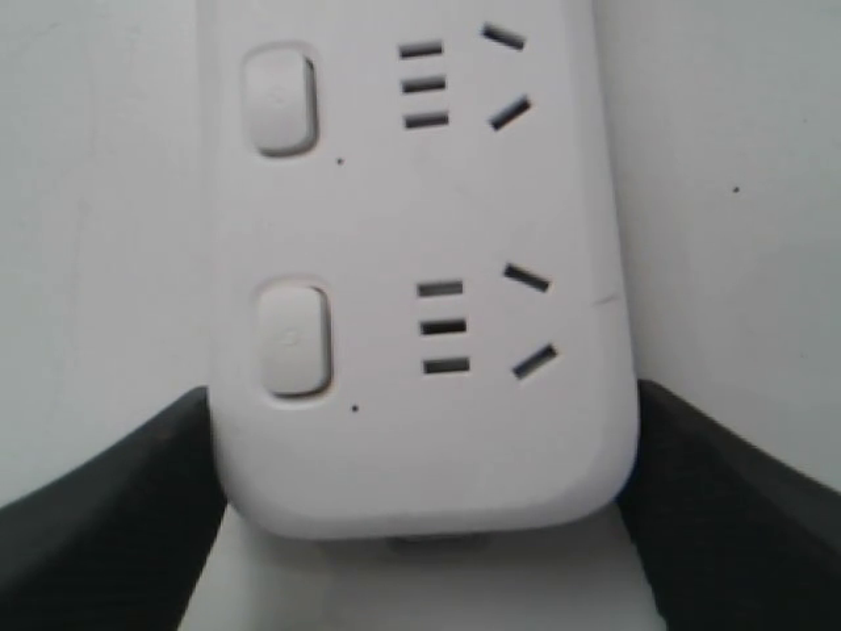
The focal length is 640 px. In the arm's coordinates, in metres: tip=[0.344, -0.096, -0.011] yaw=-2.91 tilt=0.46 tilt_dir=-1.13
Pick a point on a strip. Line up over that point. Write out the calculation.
Strip: pixel (421, 237)
Spot straight below the gripper: (427, 458)
Offset right in the picture ≈ 0.001 m
Offset up in the picture ≈ 0.038 m
Picture right, in the arm's axes = (cos(yaw), sin(yaw)) = (cos(-2.91), sin(-2.91)) = (-0.973, -0.230)
Picture up, in the arm's axes = (-sin(yaw), cos(yaw)) = (0.230, -0.973)
Move = offset right × picture right + offset up × picture up = 0.001 × (-0.973, -0.230) + 0.038 × (0.230, -0.973) = (0.008, -0.037) m
Target = tip + move = (0.344, -0.096) + (0.008, -0.037) = (0.352, -0.133) m
Distance to move = √(0.008² + (-0.037)²) = 0.038 m
Lined up already (within 0.02 m)? 0.038 ≥ 0.02, so no
